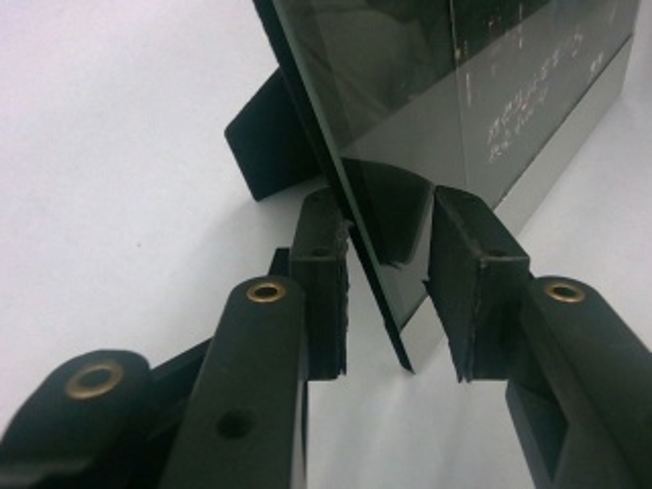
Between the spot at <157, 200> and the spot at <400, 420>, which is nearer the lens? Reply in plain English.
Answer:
The spot at <400, 420> sits closer.
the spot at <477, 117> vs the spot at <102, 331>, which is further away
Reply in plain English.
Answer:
I think the spot at <102, 331>.
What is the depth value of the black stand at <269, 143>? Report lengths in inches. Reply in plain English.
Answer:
The depth is 6.7 in.
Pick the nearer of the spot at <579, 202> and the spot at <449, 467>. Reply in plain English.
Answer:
The closer one is the spot at <449, 467>.
